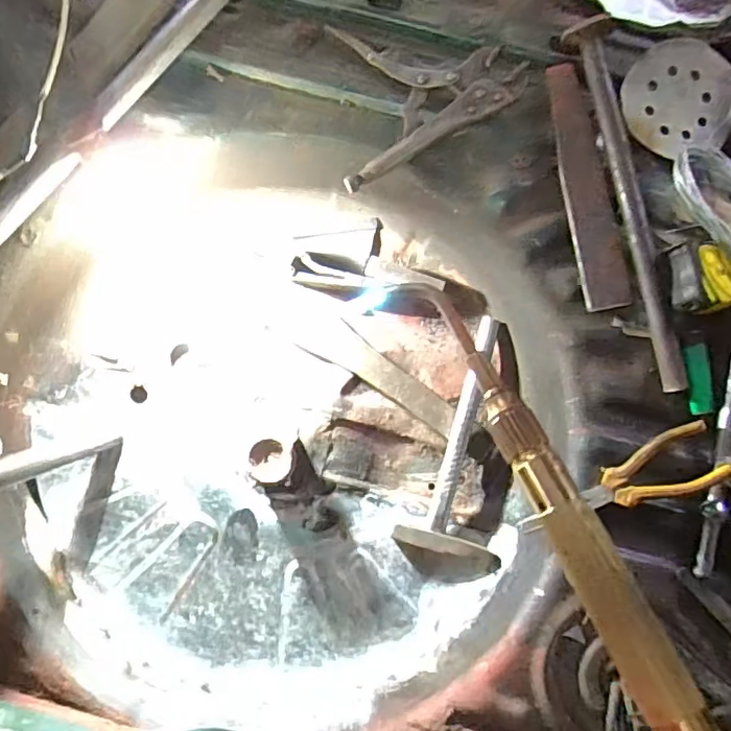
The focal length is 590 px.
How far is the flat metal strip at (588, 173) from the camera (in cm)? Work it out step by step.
Edge pixels: (560, 63), (610, 310)
Actual size across the view ~ 25.3 cm
Size in the image = sqrt((610 - 560)**2 + (310 - 63)**2) = 252 px
Distance = focal length * actual size / size in the image = 590 * 25.3 / 252 = 59.2 cm
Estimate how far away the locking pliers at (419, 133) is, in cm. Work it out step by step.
Edge pixels: (347, 192), (527, 63)
Actual size across the view ~ 22.6 cm
Size in the image = sqrt((527 - 347)**2 + (192 - 63)**2) = 221 px
Distance = focal length * actual size / size in the image = 590 * 22.6 / 221 = 60.3 cm
